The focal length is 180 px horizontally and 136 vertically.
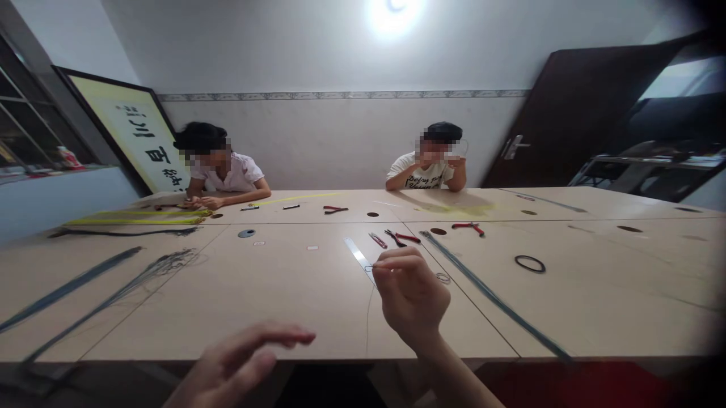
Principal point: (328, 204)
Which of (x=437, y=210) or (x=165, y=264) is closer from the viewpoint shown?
(x=165, y=264)

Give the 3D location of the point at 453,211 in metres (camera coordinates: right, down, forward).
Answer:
(0.588, 0.041, 0.845)

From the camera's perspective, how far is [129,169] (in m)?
1.643

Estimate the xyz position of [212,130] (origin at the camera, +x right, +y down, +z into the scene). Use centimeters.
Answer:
(-58.1, -49.3, 88.9)

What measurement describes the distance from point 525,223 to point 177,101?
282.0 centimetres

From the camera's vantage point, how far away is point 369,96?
1.727 metres

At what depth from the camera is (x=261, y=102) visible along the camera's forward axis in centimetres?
177.1

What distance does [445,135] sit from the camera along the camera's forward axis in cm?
98.8

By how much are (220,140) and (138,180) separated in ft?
4.987

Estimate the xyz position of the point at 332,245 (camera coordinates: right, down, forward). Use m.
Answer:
(0.012, 0.176, 0.589)

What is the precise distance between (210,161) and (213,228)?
492 millimetres

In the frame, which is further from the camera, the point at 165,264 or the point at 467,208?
the point at 467,208

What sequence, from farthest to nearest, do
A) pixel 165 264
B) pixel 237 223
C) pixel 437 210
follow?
pixel 437 210 > pixel 237 223 > pixel 165 264

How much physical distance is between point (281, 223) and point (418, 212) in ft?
2.033

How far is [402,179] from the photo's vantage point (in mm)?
1128

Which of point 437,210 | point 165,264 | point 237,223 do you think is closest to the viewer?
point 165,264

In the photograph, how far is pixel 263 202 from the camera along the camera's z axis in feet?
3.345

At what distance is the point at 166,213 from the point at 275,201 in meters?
0.548

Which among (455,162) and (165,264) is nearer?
(165,264)

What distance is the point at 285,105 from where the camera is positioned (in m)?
1.799

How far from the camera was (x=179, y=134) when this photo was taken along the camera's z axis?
83.2cm

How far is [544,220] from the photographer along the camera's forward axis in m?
0.784

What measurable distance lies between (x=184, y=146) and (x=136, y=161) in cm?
133.1
